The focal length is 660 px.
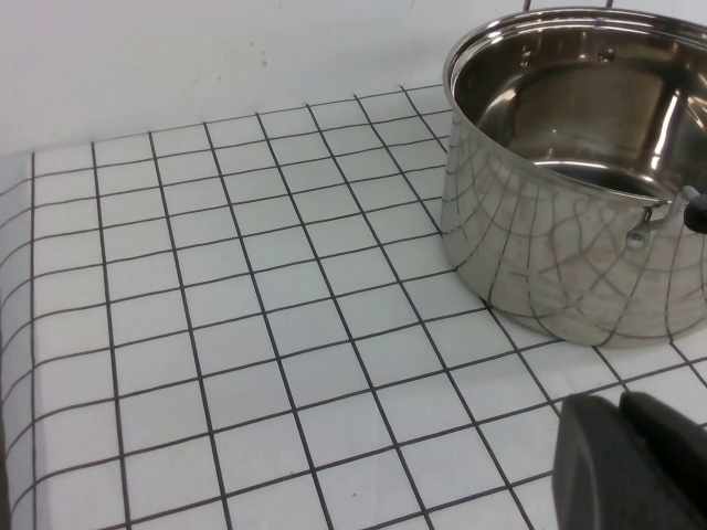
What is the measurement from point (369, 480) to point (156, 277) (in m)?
0.216

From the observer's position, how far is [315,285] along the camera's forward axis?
1.560 feet

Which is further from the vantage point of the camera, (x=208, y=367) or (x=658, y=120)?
(x=658, y=120)

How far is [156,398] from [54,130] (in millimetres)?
306

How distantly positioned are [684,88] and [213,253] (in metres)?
0.367

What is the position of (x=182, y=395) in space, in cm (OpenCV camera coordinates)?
(-10.1, 7.4, 40.5)

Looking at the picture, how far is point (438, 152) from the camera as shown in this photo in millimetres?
602

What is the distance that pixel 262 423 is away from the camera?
392mm

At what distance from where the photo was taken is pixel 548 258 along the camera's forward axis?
39.6 cm

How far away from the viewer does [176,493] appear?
35.9 cm

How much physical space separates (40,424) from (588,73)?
456 millimetres

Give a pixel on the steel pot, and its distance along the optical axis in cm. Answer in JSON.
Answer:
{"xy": [574, 166], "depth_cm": 56.1}

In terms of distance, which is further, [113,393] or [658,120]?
[658,120]

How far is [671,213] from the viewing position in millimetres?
343

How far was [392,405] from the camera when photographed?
1.319 feet

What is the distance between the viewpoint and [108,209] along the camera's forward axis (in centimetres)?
53.2

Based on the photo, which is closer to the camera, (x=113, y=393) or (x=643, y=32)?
(x=113, y=393)

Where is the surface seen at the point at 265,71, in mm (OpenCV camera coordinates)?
(-79, -192, 634)
